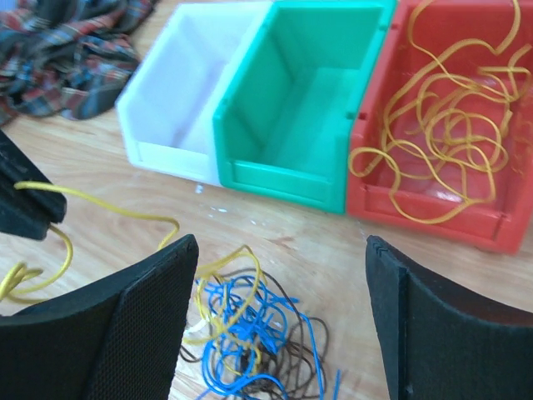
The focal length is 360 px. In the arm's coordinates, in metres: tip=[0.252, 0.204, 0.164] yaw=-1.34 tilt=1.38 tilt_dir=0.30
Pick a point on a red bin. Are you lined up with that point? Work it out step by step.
Red bin: pixel (446, 220)
Spot straight below the gripper: (347, 314)
Error right in the picture ≈ 0.079 m
Error up in the picture ≈ 0.051 m
Picture right, in the arm's axes = (cos(yaw), sin(yaw)) = (cos(-1.34), sin(-1.34)) = (0.229, -0.973)
Picture up, in the arm's axes = (-sin(yaw), cos(yaw)) = (0.973, 0.229)
Move = error right × picture right + error up × picture up = 0.079 × (0.229, -0.973) + 0.051 × (0.973, 0.229) = (0.068, -0.065) m
Target = tip + move = (0.252, 0.204) + (0.068, -0.065) = (0.320, 0.139) m
Length of the move = √(0.068² + (-0.065)²) = 0.094 m
Lined up (within 0.02 m)? 0.094 ≥ 0.02, so no
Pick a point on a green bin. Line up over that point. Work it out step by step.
Green bin: pixel (280, 178)
Spot straight below the gripper: (347, 314)
Error right in the picture ≈ -0.042 m
Error up in the picture ≈ 0.103 m
Picture right, in the arm's axes = (cos(yaw), sin(yaw)) = (cos(-1.34), sin(-1.34)) = (0.229, -0.973)
Picture up, in the arm's axes = (-sin(yaw), cos(yaw)) = (0.973, 0.229)
Move = error right × picture right + error up × picture up = -0.042 × (0.229, -0.973) + 0.103 × (0.973, 0.229) = (0.091, 0.064) m
Target = tip + move = (0.252, 0.204) + (0.091, 0.064) = (0.343, 0.268) m
Length of the move = √(0.091² + 0.064²) = 0.111 m
Already lined up (within 0.02 m)? 0.111 ≥ 0.02, so no
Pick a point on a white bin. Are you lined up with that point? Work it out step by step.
White bin: pixel (167, 159)
Spot straight below the gripper: (347, 314)
Error right in the picture ≈ -0.163 m
Error up in the picture ≈ 0.148 m
Picture right, in the arm's axes = (cos(yaw), sin(yaw)) = (cos(-1.34), sin(-1.34)) = (0.229, -0.973)
Picture up, in the arm's axes = (-sin(yaw), cos(yaw)) = (0.973, 0.229)
Move = error right × picture right + error up × picture up = -0.163 × (0.229, -0.973) + 0.148 × (0.973, 0.229) = (0.107, 0.192) m
Target = tip + move = (0.252, 0.204) + (0.107, 0.192) = (0.359, 0.396) m
Length of the move = √(0.107² + 0.192²) = 0.220 m
Lined up (within 0.02 m)? 0.220 ≥ 0.02, so no
